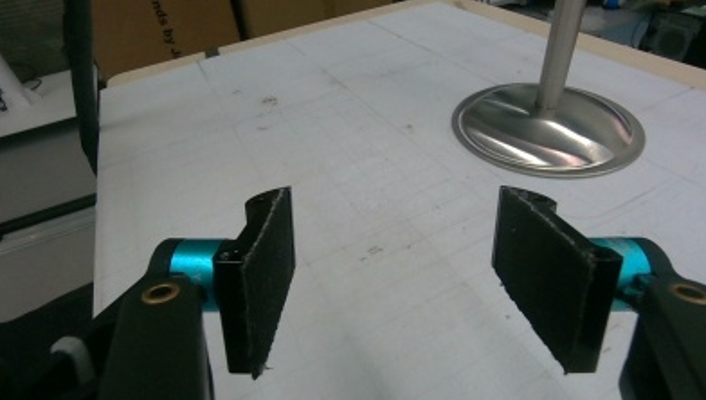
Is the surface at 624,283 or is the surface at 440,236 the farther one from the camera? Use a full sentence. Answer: Of the pair the surface at 624,283 and the surface at 440,236, the one farther out is the surface at 440,236.
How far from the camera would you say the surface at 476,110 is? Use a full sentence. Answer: Seen from the camera, the surface at 476,110 lies at a depth of 34.8 cm.
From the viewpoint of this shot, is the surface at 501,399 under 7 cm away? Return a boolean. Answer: False
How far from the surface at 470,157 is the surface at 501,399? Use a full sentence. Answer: The estimated distance from the surface at 470,157 to the surface at 501,399 is 18.3 cm.
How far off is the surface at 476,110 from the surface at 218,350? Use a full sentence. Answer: Measured in 3D, the distance from the surface at 218,350 to the surface at 476,110 is 28.0 cm.
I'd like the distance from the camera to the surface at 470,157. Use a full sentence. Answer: The surface at 470,157 appears at a camera distance of 30.5 cm.
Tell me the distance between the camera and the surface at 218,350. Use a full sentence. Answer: Relative to the camera, the surface at 218,350 sits at a depth of 20.2 cm.
